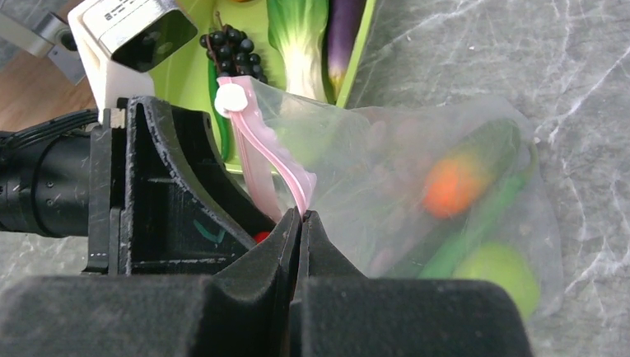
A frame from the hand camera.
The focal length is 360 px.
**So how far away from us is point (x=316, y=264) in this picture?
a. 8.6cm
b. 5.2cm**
a.

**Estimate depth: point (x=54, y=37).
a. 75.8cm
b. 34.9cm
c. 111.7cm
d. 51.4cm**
d.

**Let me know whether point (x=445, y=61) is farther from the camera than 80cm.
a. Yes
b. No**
b.

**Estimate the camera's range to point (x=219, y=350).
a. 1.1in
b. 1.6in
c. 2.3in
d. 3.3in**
b.

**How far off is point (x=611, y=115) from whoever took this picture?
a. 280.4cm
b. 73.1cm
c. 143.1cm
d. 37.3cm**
d.

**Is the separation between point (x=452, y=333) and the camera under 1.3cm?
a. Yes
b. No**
b.

